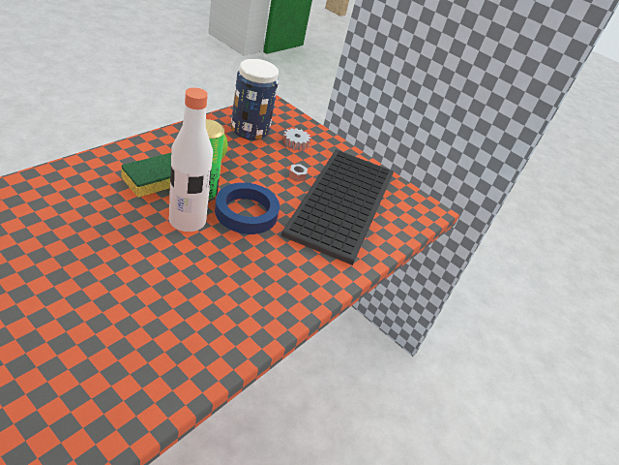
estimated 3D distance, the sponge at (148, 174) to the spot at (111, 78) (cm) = 189.9
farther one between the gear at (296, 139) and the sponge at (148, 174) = gear
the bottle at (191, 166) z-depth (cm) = 76.1
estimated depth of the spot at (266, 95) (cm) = 101.5
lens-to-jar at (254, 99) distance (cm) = 101.4
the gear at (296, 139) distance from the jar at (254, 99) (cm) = 12.4
